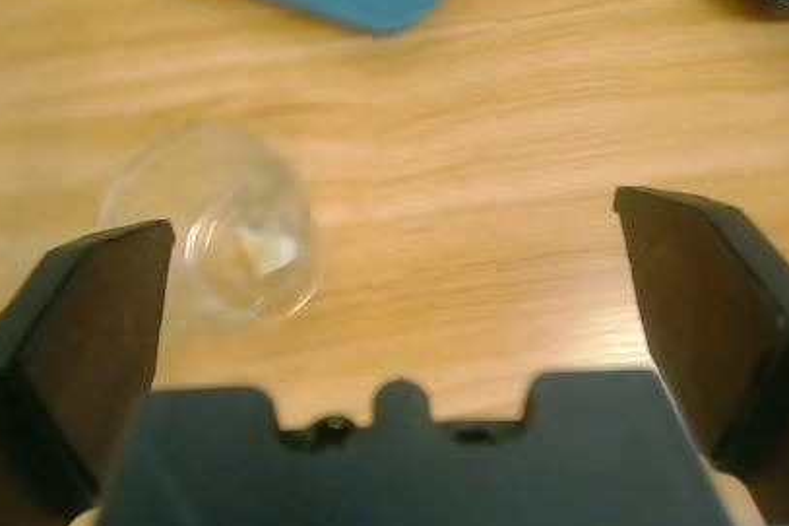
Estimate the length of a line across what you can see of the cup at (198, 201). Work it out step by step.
True size ~ 10.6 cm
Edges: (162, 136), (266, 320)
Apparent size = sqrt((266 - 162)**2 + (320 - 136)**2) = 211 px
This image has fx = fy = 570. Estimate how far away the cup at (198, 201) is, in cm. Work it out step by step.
Depth = focal length * true size / apparent size = 570 * 10.6 / 211 = 28.6 cm
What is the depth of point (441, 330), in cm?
27.8
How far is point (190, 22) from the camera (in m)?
0.293
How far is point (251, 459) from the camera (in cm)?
4.9
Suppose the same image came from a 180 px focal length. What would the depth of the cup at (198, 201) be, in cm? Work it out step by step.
Depth = focal length * true size / apparent size = 180 * 10.6 / 211 = 9.0 cm
